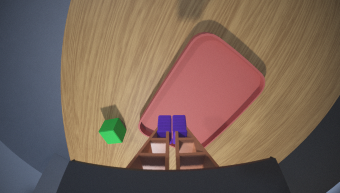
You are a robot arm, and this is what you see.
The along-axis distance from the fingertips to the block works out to 44 millimetres.
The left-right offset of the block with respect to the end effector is 80 millimetres left.
